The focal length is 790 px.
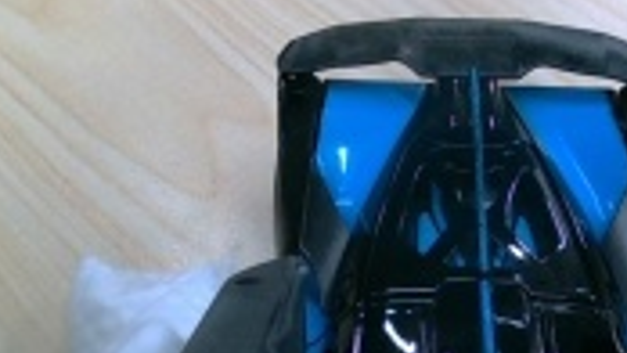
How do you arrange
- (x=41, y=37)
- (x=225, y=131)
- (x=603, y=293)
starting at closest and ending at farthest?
(x=603, y=293) → (x=225, y=131) → (x=41, y=37)

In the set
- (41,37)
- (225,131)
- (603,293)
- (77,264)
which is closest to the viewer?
(603,293)

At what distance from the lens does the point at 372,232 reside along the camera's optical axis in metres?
0.104

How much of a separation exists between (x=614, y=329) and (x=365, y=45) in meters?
0.067

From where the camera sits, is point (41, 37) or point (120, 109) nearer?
point (120, 109)

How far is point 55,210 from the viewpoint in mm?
169

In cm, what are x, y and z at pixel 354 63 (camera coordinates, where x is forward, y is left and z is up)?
(13.4, -0.7, 1.9)

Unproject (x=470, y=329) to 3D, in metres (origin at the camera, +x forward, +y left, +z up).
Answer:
(0.089, -0.018, -0.018)

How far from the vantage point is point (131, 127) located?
7.23 inches

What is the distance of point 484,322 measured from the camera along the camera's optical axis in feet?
0.293

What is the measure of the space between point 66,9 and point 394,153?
13.1 cm

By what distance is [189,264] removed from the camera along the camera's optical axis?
0.156 meters

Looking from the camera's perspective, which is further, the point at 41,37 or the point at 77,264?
the point at 41,37

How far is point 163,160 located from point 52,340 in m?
0.047

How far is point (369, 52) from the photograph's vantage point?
0.135 m

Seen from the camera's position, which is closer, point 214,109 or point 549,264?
point 549,264

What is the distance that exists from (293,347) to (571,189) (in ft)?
0.163

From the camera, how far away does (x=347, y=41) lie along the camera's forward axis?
13.8cm

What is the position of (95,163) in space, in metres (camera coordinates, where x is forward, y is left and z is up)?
(0.177, 0.046, 0.002)

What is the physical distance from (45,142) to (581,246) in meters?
0.127

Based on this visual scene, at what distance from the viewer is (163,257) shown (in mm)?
158

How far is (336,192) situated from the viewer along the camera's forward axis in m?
0.114
